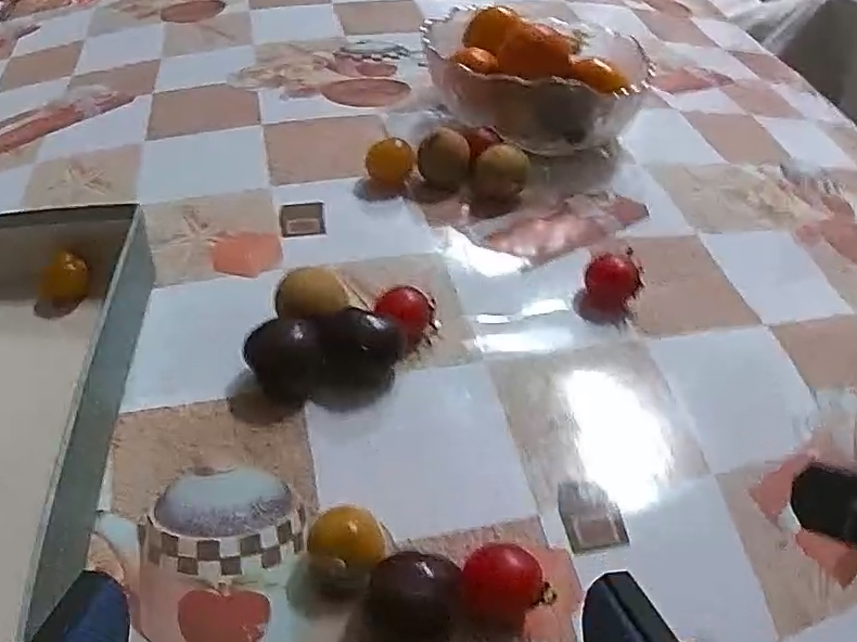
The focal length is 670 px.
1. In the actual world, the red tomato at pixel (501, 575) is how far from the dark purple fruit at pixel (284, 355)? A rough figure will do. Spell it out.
ten centimetres
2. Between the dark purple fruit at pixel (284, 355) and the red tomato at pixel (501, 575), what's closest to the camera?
the red tomato
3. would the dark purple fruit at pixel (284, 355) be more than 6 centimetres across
no
